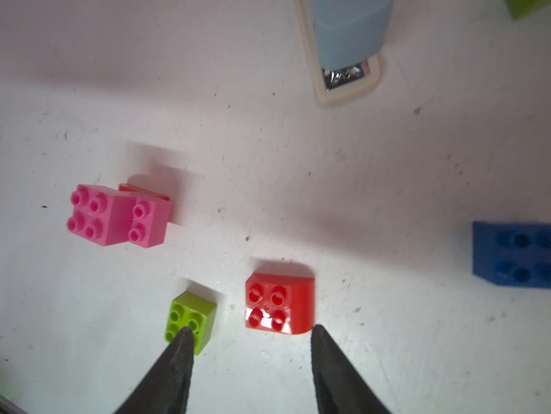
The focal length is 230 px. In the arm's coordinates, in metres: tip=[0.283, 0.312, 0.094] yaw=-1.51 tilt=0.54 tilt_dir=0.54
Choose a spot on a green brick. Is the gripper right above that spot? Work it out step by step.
Green brick: at (192, 312)
Spot straight below the gripper: (281, 287)
Offset right in the image: about -0.069 m
Offset up in the image: about -0.024 m
Image right, in the arm's axes = (cos(yaw), sin(yaw)) = (cos(-1.51), sin(-1.51)) = (0.061, -0.998)
Image up, in the arm's axes = (-sin(yaw), cos(yaw)) = (0.998, 0.061)
Move = offset right * image right + offset up * image up = -0.069 * (0.061, -0.998) + (-0.024) * (0.998, 0.061) = (-0.028, 0.067) m
New position = tip + move = (0.283, 0.312) + (-0.028, 0.067) = (0.255, 0.379) m
Distance to move = sqrt((-0.028)^2 + 0.067^2) = 0.073 m
Lined up (within 0.02 m)? 0.073 >= 0.02, so no
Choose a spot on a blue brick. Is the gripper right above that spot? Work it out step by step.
Blue brick: at (523, 253)
Spot straight below the gripper: (281, 287)
Offset right in the image: about 0.128 m
Offset up in the image: about 0.029 m
Image right, in the arm's axes = (cos(yaw), sin(yaw)) = (cos(-1.51), sin(-1.51)) = (0.061, -0.998)
Image up, in the arm's axes = (-sin(yaw), cos(yaw)) = (0.998, 0.061)
Move = offset right * image right + offset up * image up = 0.128 * (0.061, -0.998) + 0.029 * (0.998, 0.061) = (0.037, -0.126) m
New position = tip + move = (0.283, 0.312) + (0.037, -0.126) = (0.320, 0.186) m
Distance to move = sqrt(0.037^2 + (-0.126)^2) = 0.131 m
Lined up (within 0.02 m)? 0.131 >= 0.02, so no
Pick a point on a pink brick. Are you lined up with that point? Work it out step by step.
Pink brick: at (100, 220)
Spot straight below the gripper: (281, 287)
Offset right in the image: about -0.117 m
Offset up in the image: about 0.042 m
Image right, in the arm's axes = (cos(yaw), sin(yaw)) = (cos(-1.51), sin(-1.51)) = (0.061, -0.998)
Image up, in the arm's axes = (-sin(yaw), cos(yaw)) = (0.998, 0.061)
Move = offset right * image right + offset up * image up = -0.117 * (0.061, -0.998) + 0.042 * (0.998, 0.061) = (0.035, 0.119) m
New position = tip + move = (0.283, 0.312) + (0.035, 0.119) = (0.318, 0.431) m
Distance to move = sqrt(0.035^2 + 0.119^2) = 0.124 m
Lined up (within 0.02 m)? 0.124 >= 0.02, so no
